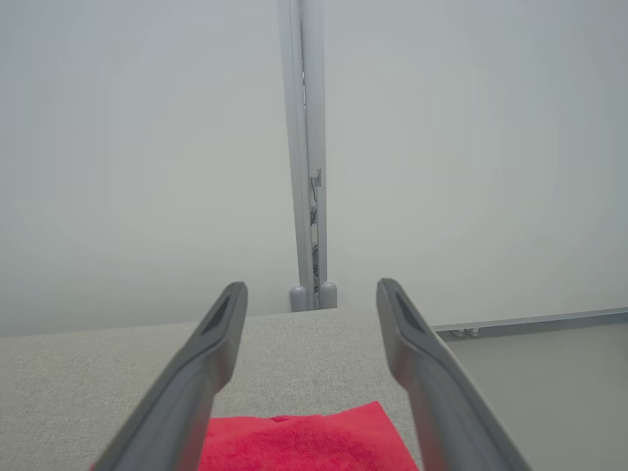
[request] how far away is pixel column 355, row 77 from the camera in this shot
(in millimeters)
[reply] 631 mm.
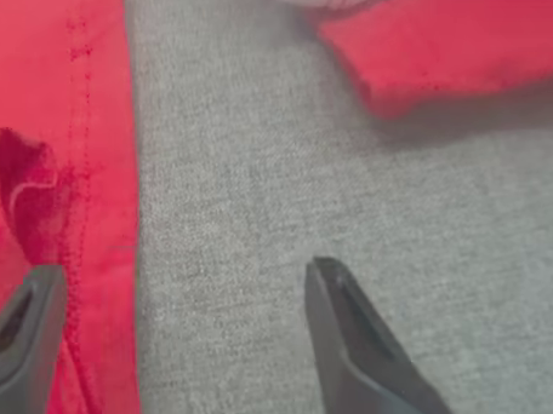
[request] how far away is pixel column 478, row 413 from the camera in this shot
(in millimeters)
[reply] 112 mm.
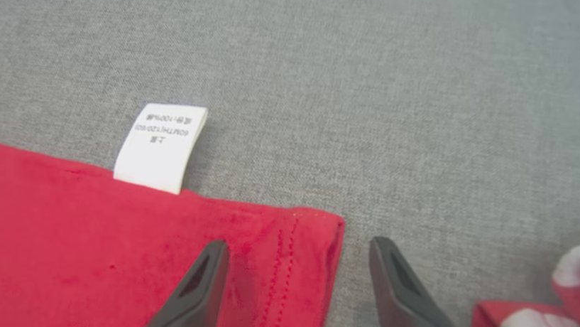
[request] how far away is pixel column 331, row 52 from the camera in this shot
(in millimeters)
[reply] 158 mm.
